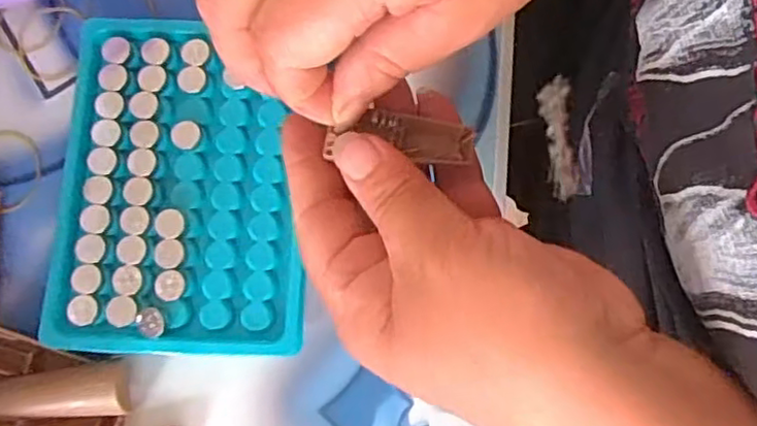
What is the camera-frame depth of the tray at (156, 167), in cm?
27.4
